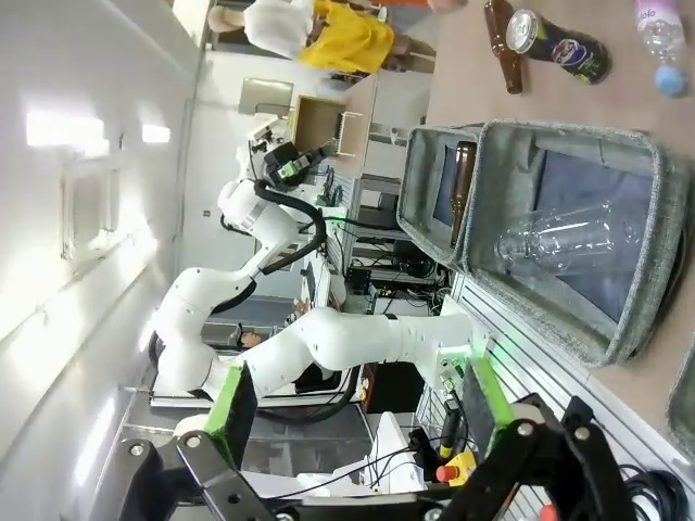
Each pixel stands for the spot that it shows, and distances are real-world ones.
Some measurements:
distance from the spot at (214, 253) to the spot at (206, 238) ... 0.241 metres
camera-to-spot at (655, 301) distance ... 0.278 metres
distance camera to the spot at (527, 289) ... 0.496 metres
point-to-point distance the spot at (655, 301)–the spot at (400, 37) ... 2.364 metres
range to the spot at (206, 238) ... 5.181 metres
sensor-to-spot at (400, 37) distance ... 2.134 metres
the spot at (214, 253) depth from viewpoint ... 5.272 metres
